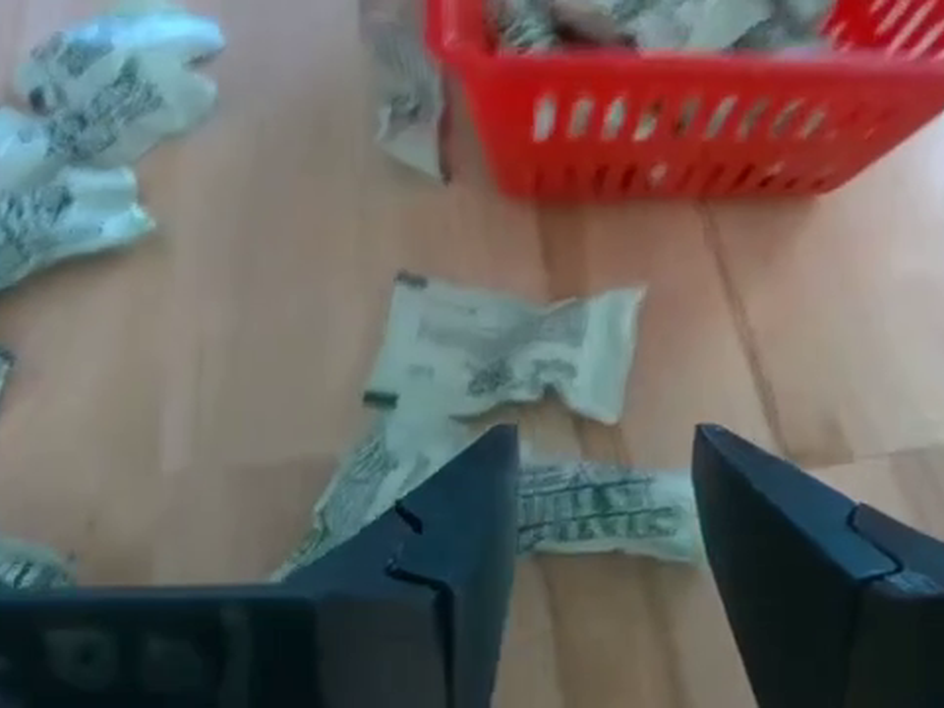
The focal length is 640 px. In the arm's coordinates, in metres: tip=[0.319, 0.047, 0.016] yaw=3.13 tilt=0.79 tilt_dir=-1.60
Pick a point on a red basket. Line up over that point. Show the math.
Red basket: at (610, 124)
Going straight down, the gripper lands at: (613, 482)
Error right in the image ~ -0.001 m
Error up in the image ~ 0.065 m
Image right, in the arm's axes = (cos(yaw), sin(yaw)) = (cos(3.13), sin(3.13)) = (-1.000, 0.012)
Image up, in the arm's axes = (-sin(yaw), cos(yaw)) = (-0.012, -1.000)
Move = error right * image right + error up * image up = -0.001 * (-1.000, 0.012) + 0.065 * (-0.012, -1.000) = (0.000, -0.065) m
New position = tip + move = (0.319, 0.047) + (0.000, -0.065) = (0.319, -0.018) m
Distance to move = sqrt(0.000**2 + (-0.065)**2) = 0.065 m
Already lined up (within 0.02 m)? 0.065 >= 0.02, so no
